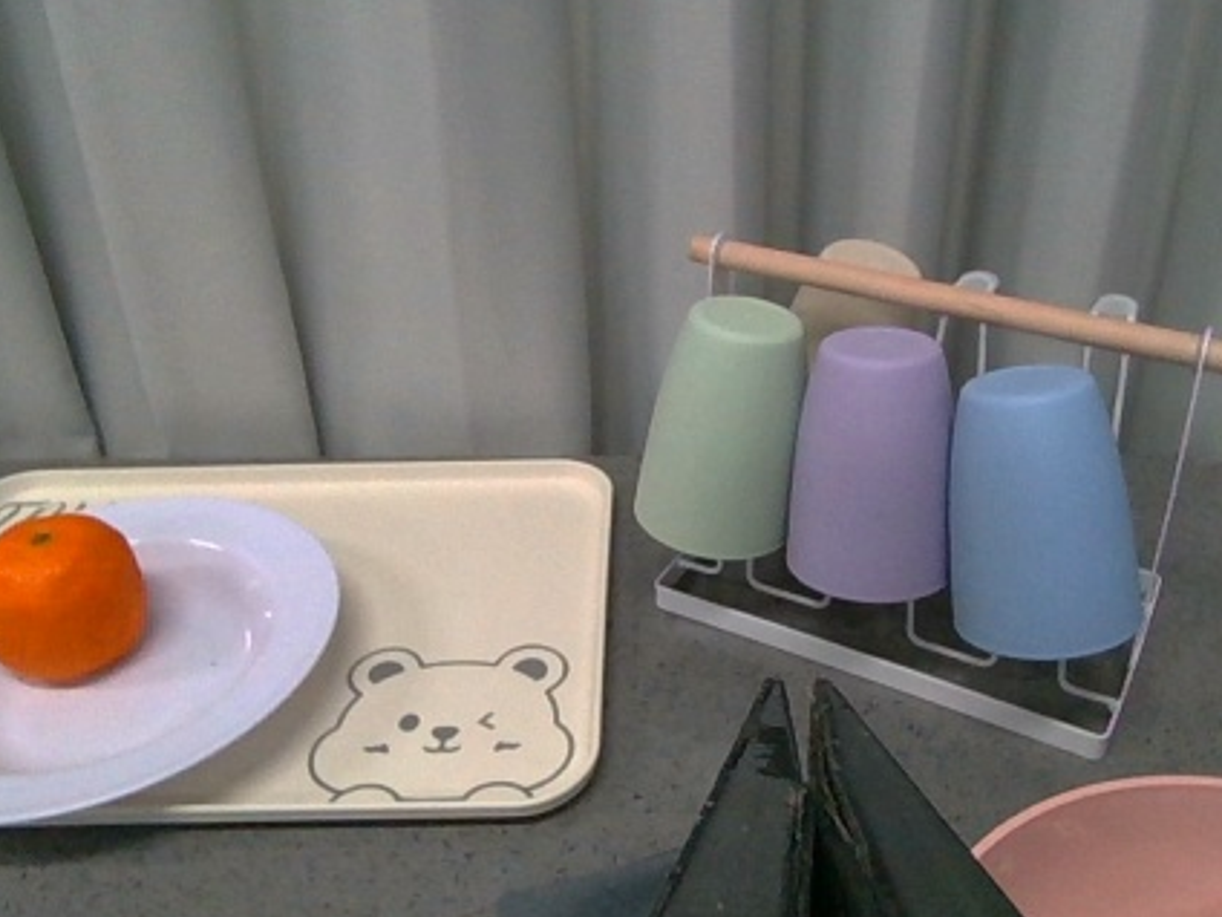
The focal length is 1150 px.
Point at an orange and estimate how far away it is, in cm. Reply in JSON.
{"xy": [59, 586], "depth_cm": 51.9}
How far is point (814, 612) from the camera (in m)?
0.586
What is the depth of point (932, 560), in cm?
50.5
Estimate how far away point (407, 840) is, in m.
0.474
